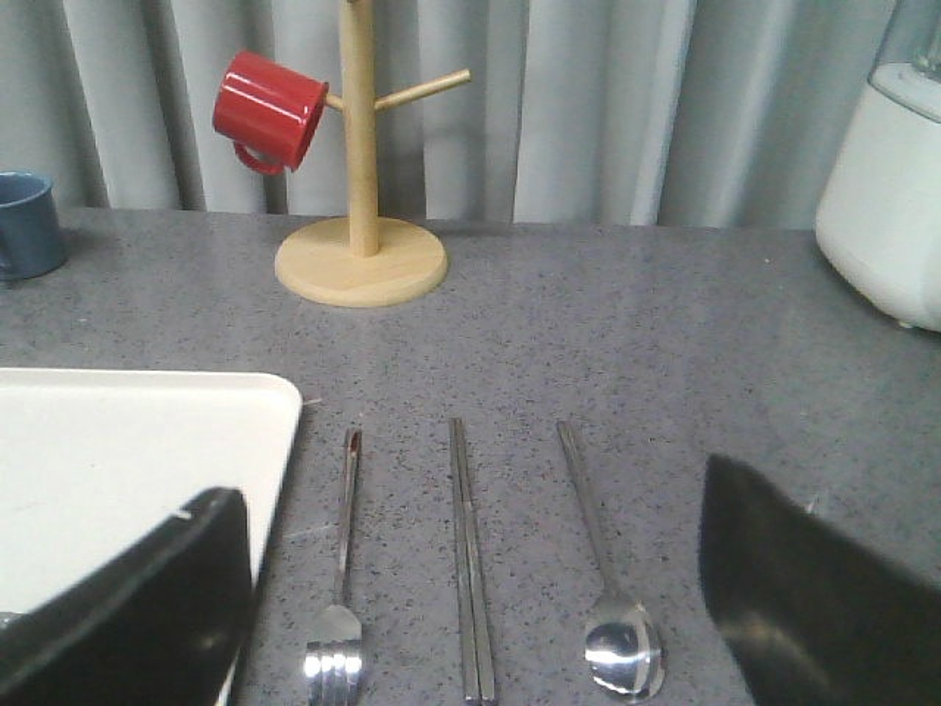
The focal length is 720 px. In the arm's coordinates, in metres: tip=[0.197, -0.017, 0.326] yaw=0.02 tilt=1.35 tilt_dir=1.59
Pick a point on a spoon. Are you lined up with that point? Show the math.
Spoon: at (622, 640)
Where the gripper would land if lowered straight down: below the image
Gap right in the image ≈ 0.071 m
Gap up in the image ≈ 0.130 m
Image right, in the arm's axes = (cos(yaw), sin(yaw)) = (cos(0.02), sin(0.02)) = (1.000, 0.020)
Image up, in the arm's axes = (-sin(yaw), cos(yaw)) = (-0.020, 1.000)
Move = gap right × image right + gap up × image up = 0.071 × (1.000, 0.020) + 0.130 × (-0.020, 1.000) = (0.068, 0.131) m
Goal = tip + move = (0.197, -0.017) + (0.068, 0.131) = (0.265, 0.114) m
Distance to move = √(0.068² + 0.131²) = 0.148 m
Lined up (within 0.02 m)? 0.148 ≥ 0.02, so no
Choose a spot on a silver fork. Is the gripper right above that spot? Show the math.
Silver fork: at (334, 647)
Where the gripper would land if lowered straight down: below the image
Gap right in the image ≈ -0.064 m
Gap up in the image ≈ 0.121 m
Image right, in the arm's axes = (cos(yaw), sin(yaw)) = (cos(0.02), sin(0.02)) = (1.000, 0.020)
Image up, in the arm's axes = (-sin(yaw), cos(yaw)) = (-0.020, 1.000)
Move = gap right × image right + gap up × image up = -0.064 × (1.000, 0.020) + 0.121 × (-0.020, 1.000) = (-0.066, 0.120) m
Goal = tip + move = (0.197, -0.017) + (-0.066, 0.120) = (0.131, 0.103) m
Distance to move = √((-0.066)² + 0.120²) = 0.137 m
Lined up (within 0.02 m)? 0.137 ≥ 0.02, so no
